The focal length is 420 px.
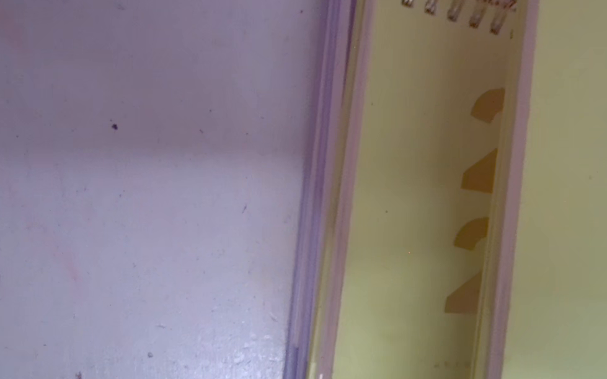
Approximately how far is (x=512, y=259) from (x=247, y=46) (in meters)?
0.123

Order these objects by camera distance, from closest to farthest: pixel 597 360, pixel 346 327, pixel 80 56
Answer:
pixel 597 360, pixel 346 327, pixel 80 56

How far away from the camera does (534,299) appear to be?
10.0 centimetres

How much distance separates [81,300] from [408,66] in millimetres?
146

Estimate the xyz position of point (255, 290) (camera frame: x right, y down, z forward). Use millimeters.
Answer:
(-19, 41, 182)

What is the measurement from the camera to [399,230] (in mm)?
140

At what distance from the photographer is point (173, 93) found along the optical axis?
0.172 m

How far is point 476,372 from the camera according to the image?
108 mm

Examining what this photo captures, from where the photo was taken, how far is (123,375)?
0.180m

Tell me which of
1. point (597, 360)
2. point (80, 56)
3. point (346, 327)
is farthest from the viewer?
point (80, 56)

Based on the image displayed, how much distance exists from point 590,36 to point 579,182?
0.109ft

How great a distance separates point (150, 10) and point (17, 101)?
0.173 ft

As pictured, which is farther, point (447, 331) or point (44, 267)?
point (44, 267)

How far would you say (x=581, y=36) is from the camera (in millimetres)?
92

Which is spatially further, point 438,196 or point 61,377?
point 61,377

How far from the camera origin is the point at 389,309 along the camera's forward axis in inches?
5.54

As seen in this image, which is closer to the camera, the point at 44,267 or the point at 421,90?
the point at 421,90

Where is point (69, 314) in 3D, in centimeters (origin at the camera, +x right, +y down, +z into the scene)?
(-8.6, 4.6, 17.6)

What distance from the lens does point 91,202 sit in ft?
0.568

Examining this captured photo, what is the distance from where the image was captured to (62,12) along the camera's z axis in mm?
167

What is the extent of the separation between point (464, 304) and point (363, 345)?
1.64 inches

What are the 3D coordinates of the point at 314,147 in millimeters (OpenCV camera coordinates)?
(6, -15, 172)

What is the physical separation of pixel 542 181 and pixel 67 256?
166mm
